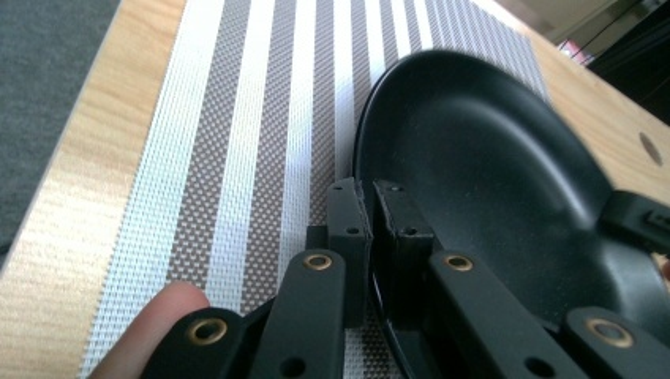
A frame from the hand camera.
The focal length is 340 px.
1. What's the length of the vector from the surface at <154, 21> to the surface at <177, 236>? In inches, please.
3.3
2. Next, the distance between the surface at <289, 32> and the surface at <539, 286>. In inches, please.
7.3
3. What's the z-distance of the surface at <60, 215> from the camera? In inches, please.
3.6
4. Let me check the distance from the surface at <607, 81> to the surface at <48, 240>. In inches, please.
67.9
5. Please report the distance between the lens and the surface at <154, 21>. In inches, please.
5.1
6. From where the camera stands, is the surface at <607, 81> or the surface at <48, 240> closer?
surface at <48, 240>
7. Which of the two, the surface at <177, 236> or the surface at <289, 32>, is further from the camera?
surface at <289, 32>
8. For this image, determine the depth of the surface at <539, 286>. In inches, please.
7.3
